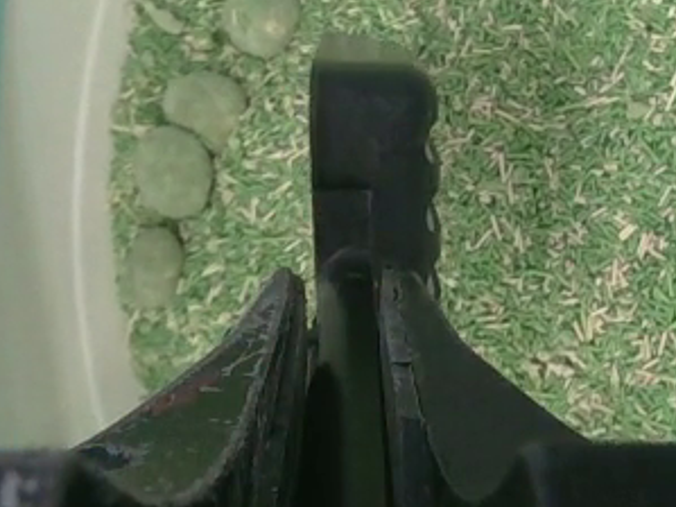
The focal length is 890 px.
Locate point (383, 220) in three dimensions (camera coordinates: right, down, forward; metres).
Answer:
(0.009, -0.007, 0.182)

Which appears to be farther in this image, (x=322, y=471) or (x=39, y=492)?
(x=322, y=471)

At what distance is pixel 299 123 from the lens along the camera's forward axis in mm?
341

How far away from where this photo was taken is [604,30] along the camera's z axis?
11.66 inches

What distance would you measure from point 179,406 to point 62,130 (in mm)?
289

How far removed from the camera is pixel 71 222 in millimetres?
364

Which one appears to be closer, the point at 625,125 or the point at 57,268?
the point at 625,125

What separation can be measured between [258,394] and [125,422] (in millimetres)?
14

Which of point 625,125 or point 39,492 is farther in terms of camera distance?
point 625,125

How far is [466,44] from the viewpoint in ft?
1.050

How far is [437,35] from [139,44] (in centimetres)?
12.8

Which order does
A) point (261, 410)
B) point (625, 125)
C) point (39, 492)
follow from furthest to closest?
point (625, 125)
point (261, 410)
point (39, 492)

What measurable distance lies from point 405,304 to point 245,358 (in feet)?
0.097

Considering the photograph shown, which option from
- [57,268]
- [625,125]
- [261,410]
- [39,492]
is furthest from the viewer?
[57,268]

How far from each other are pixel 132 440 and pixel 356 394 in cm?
4.6

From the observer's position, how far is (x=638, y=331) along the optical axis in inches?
11.83

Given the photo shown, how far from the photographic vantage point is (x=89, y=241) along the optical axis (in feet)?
1.205

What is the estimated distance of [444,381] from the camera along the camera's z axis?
0.315ft

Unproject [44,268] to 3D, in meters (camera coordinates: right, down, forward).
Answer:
(-0.115, 0.005, 0.353)

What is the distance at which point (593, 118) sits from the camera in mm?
298

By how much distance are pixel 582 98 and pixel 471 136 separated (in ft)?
0.134

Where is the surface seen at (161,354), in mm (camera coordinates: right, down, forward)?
(-72, 40, 371)

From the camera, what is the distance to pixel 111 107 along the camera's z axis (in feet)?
1.211
